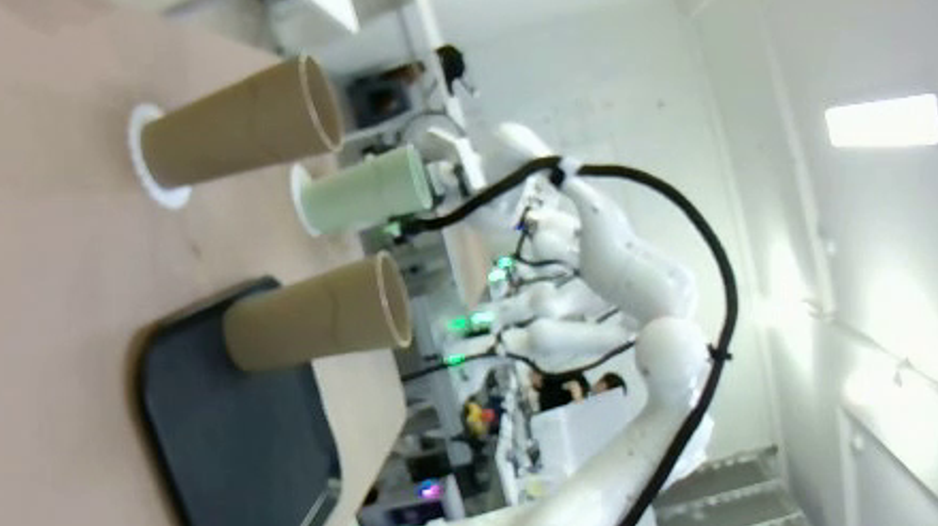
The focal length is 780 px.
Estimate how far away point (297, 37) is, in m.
4.08
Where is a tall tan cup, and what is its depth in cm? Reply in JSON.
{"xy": [271, 118], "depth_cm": 59.2}
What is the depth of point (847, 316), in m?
3.51
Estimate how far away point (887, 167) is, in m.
2.72
